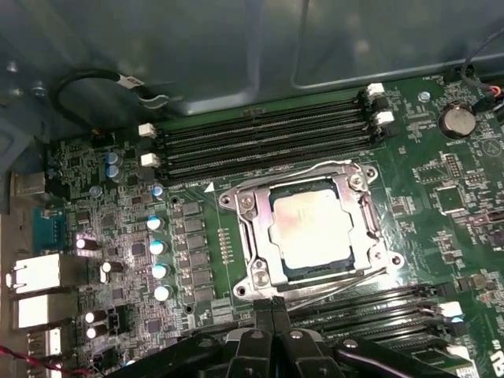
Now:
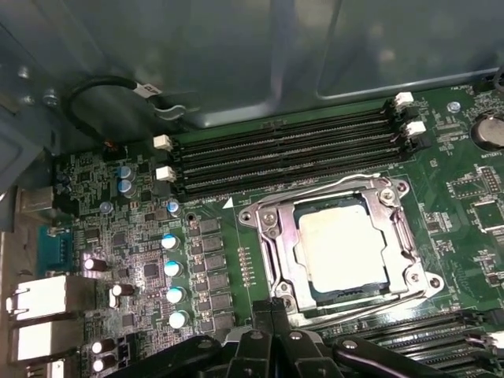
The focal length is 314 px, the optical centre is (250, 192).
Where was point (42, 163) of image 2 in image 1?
[33, 150]
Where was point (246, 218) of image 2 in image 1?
[226, 201]
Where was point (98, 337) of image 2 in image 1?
[90, 308]
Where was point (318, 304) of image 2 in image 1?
[289, 279]
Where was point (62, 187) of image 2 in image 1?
[54, 172]
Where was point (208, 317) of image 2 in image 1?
[190, 291]
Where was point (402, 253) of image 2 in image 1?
[368, 233]
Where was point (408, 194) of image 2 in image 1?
[376, 179]
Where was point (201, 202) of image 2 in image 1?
[185, 186]
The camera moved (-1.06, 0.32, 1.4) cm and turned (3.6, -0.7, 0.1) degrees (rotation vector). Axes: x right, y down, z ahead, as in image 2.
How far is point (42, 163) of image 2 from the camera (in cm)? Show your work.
Same point in image 1: (33, 150)
Lens distortion: small
Corrected for the turn = (33, 150) rotated by (-3.6, 0.7, -0.1) degrees = (40, 171)
Parallax in y = 171 - 163 = 8 px, too small to triangulate
Depth by eye ≈ 18.6 cm
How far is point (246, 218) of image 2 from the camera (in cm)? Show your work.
Same point in image 1: (226, 201)
Lens distortion: small
Corrected for the turn = (226, 201) rotated by (-3.6, 0.7, -0.1) degrees = (230, 221)
Parallax in x = 230 - 246 = -16 px
Pixels from centre = 230 - 250 = -20 px
Depth = (focal length * move right - pixels from centre * move ahead) / parallax = (314 * (-1.06) - (-20) * 1.4) / (-16) = (-332.84 - (-28)) / (-16) = -304.84 / (-16) = 19.1 cm
